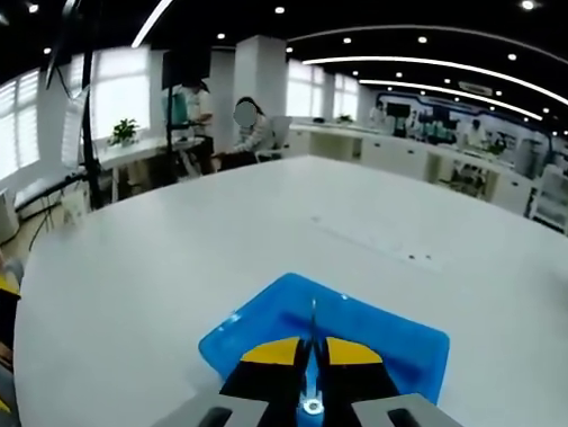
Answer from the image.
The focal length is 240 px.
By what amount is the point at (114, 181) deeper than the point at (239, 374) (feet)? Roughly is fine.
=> 5 ft.
